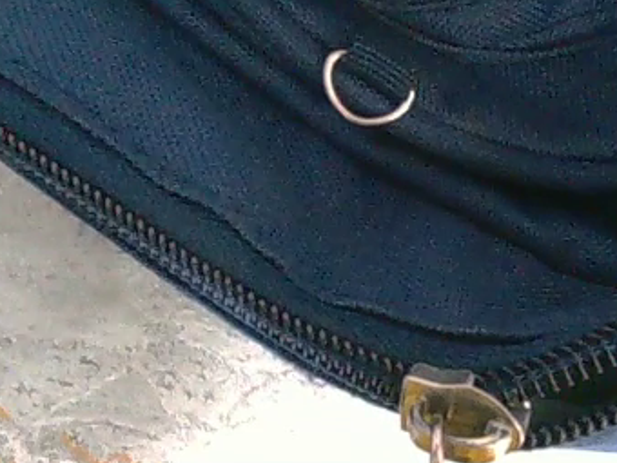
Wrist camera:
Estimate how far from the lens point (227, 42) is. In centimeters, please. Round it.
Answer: About 13 cm.
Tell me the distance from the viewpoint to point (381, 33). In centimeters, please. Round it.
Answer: About 13 cm.
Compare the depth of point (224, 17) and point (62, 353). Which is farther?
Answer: Point (62, 353).
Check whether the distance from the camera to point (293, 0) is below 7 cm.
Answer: No.
